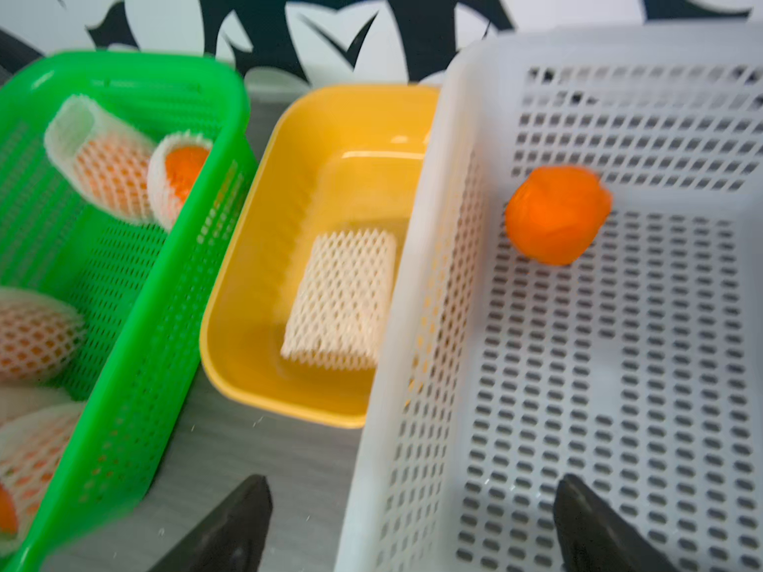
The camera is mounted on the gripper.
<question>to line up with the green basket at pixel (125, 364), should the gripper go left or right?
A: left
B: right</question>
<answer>A: left</answer>
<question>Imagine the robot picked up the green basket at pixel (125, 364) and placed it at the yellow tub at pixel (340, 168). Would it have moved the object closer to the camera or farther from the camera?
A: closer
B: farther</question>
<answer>B: farther</answer>
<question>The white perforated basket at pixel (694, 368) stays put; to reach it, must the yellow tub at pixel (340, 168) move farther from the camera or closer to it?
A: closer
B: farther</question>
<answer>A: closer</answer>
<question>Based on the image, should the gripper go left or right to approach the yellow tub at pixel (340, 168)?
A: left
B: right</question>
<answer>A: left</answer>
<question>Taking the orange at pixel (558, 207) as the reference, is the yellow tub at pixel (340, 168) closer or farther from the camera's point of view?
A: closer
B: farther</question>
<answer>B: farther</answer>
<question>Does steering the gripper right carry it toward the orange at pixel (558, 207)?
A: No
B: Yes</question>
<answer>B: Yes</answer>
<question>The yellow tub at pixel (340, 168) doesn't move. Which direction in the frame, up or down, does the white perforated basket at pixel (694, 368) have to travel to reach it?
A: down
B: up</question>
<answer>B: up</answer>
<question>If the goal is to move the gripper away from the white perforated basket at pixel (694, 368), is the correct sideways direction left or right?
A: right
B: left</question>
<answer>B: left</answer>
